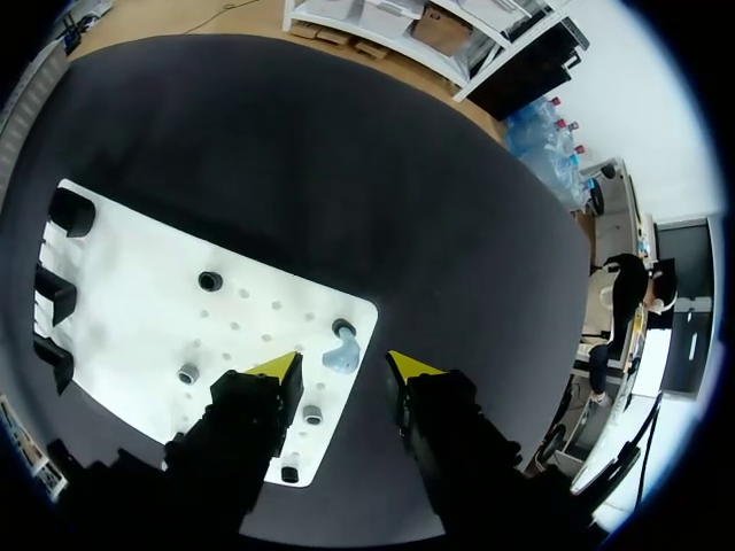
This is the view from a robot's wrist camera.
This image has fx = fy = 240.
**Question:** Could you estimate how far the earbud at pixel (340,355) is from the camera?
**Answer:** around 4.3 inches

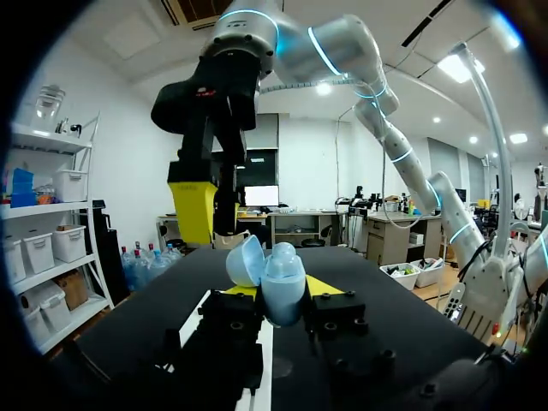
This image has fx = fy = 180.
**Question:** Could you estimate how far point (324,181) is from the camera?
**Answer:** around 117.5 inches

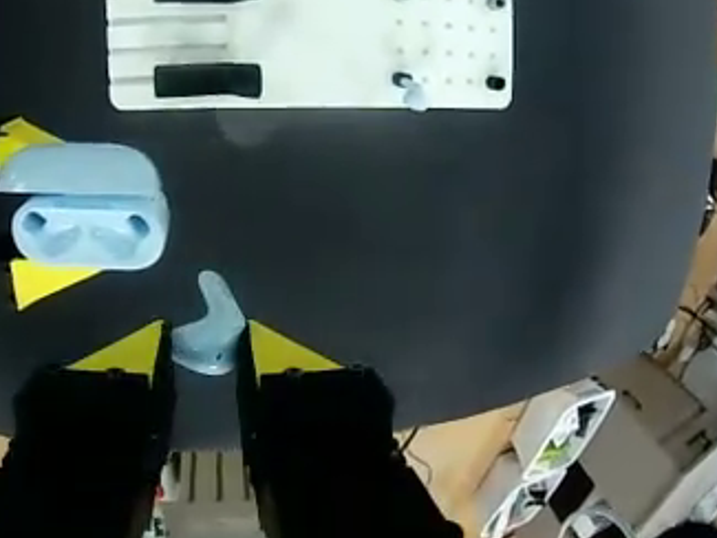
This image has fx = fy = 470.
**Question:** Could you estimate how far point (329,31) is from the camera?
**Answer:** around 10.9 inches

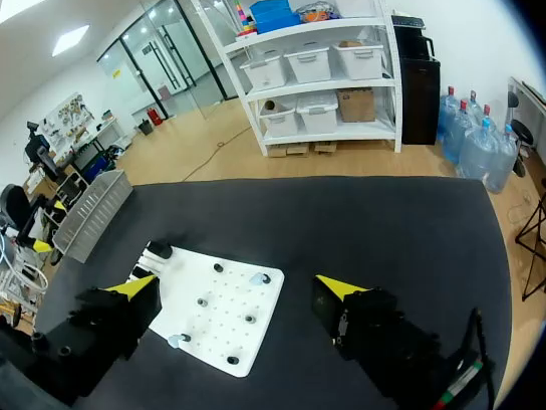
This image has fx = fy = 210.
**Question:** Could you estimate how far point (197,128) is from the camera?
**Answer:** around 111.6 inches

